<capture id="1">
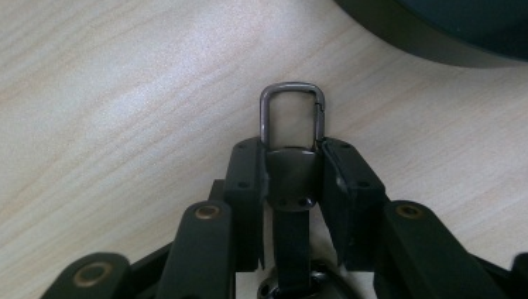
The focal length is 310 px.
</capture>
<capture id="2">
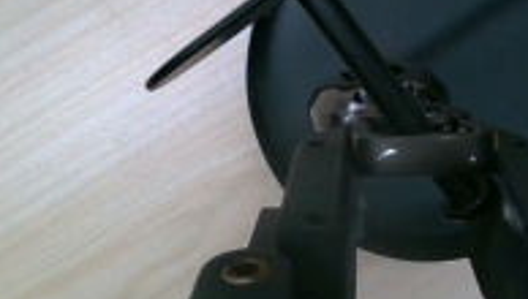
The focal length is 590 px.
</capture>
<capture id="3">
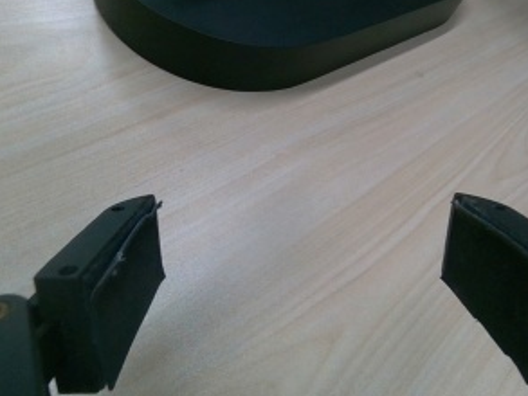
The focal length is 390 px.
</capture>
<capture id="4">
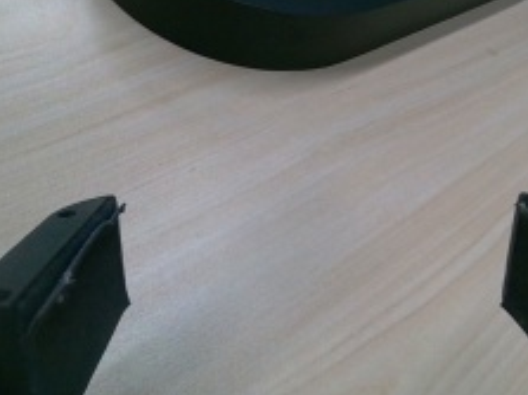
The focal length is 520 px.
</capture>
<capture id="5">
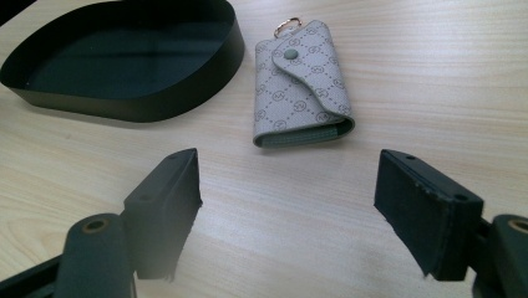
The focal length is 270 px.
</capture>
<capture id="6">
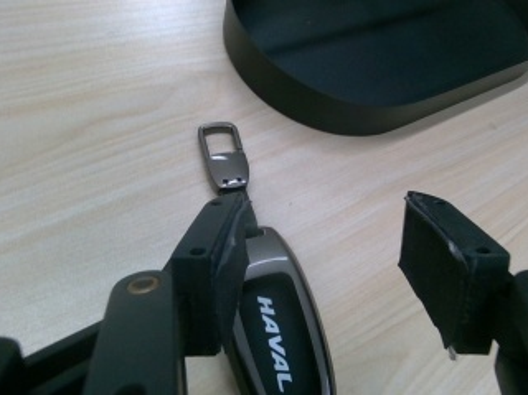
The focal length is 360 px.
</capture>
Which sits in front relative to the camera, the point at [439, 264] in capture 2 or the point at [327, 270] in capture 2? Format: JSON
{"estimate": "point at [327, 270] in capture 2"}

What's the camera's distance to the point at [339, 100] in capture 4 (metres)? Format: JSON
{"estimate_m": 0.210}

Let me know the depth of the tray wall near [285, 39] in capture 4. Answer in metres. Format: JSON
{"estimate_m": 0.193}

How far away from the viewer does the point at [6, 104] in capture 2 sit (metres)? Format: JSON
{"estimate_m": 0.277}

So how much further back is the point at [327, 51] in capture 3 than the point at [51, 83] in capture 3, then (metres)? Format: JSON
{"estimate_m": 0.032}

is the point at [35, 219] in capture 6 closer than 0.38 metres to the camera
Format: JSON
{"estimate": true}

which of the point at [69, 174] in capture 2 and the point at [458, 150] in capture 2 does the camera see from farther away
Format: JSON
{"estimate": "point at [69, 174] in capture 2"}

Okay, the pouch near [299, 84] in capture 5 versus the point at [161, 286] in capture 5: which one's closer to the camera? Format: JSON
{"estimate": "point at [161, 286] in capture 5"}

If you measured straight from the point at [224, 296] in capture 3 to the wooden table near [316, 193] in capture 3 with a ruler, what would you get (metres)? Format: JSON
{"estimate_m": 0.065}

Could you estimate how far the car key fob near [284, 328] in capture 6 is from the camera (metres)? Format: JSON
{"estimate_m": 0.138}

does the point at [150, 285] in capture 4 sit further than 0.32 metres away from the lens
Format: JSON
{"estimate": false}

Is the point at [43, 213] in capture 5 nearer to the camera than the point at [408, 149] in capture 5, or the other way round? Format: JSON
{"estimate": "point at [408, 149] in capture 5"}

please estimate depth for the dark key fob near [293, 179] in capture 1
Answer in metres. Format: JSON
{"estimate_m": 0.089}

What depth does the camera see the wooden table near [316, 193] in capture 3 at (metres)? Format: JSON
{"estimate_m": 0.182}

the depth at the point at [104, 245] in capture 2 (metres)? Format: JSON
{"estimate_m": 0.284}

